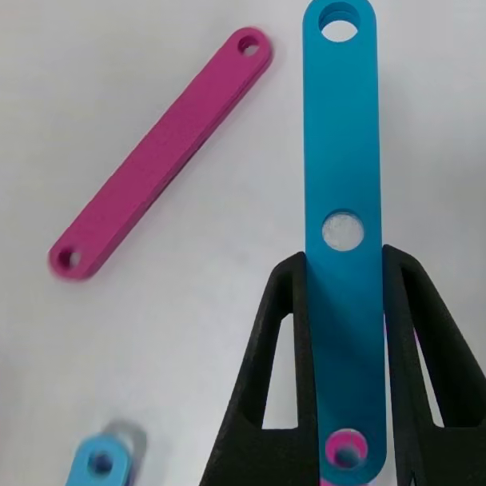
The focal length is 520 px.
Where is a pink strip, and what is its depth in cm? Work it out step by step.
Position in the image: (98, 229)
Endpoints: (59, 276), (263, 33)
Apparent size = sqrt((263 - 59)^2 + (276 - 33)^2) = 317 px
True size: about 12.5 cm
Depth = focal length * true size / apparent size = 520 * 12.5 / 317 = 20.5 cm
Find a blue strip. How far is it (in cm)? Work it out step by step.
Position in the image: (340, 63)
Endpoints: (305, 242), (381, 240)
Apparent size = sqrt((381 - 305)^2 + (242 - 240)^2) = 76 px
True size: about 1.8 cm
Depth = focal length * true size / apparent size = 520 * 1.8 / 76 = 12.3 cm
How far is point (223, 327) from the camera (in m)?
0.200
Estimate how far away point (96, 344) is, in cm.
20.3
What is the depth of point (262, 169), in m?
0.208
